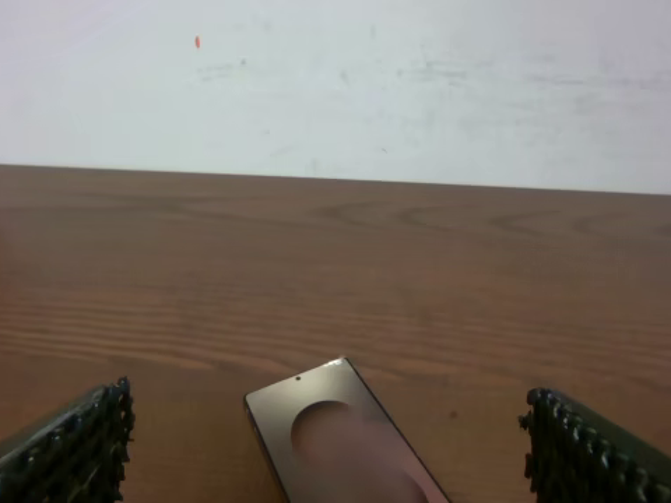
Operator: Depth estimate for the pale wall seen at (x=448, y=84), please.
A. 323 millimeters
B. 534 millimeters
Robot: B. 534 millimeters
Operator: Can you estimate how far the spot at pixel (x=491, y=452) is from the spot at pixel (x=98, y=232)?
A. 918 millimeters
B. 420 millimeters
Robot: B. 420 millimeters
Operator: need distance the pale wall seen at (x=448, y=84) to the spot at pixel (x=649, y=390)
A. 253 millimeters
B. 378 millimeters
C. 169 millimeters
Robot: B. 378 millimeters
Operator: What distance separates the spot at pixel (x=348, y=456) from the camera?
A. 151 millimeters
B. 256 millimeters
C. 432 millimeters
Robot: B. 256 millimeters
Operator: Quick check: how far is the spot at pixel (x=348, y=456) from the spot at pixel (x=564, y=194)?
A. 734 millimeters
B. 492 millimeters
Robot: B. 492 millimeters
